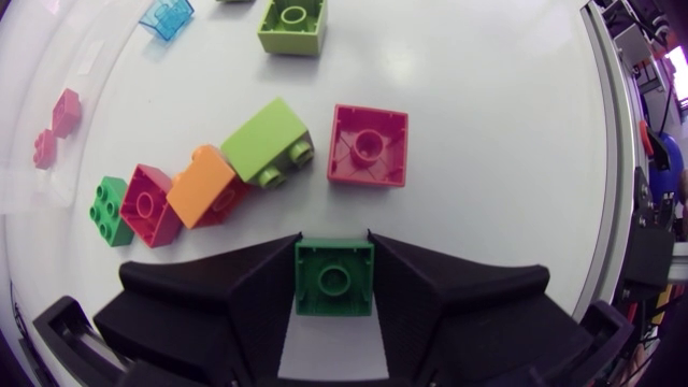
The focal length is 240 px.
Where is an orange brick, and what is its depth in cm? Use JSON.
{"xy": [209, 189], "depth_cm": 8.7}
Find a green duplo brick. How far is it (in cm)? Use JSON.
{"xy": [333, 261], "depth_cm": 9.5}
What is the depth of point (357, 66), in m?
0.126
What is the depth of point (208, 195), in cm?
8.7
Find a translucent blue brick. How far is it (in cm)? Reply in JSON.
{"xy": [168, 14], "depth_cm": 11.2}
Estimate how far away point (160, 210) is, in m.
0.101
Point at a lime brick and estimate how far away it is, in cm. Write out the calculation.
Location: (269, 146)
Edge pixels: (238, 173), (301, 121)
Size in pixels = √((301 - 238)² + (173 - 121)²) = 82 px
Real size ≈ 3.1 cm
Depth = focal length · real size / size in pixels = 240 · 3.1 / 82 = 9.1 cm
